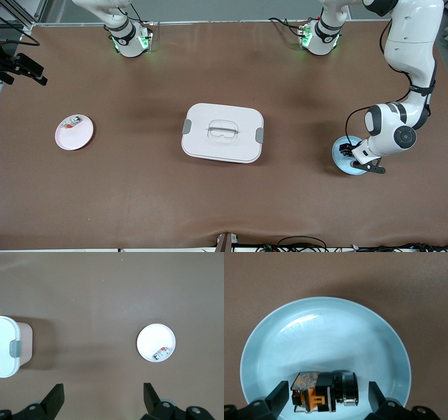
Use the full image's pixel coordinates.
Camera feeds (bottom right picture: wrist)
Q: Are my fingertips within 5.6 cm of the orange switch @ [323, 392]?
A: yes
